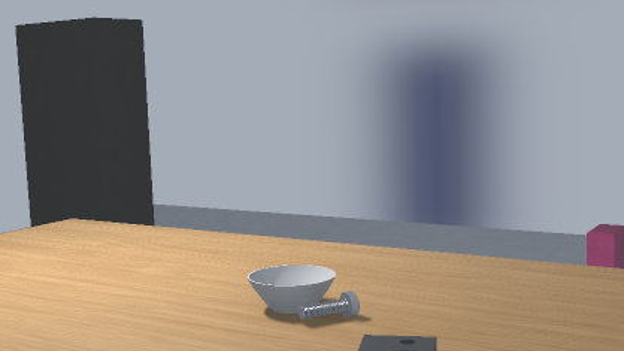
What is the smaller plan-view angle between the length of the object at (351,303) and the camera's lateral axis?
28°.
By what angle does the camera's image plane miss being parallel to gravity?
7°.
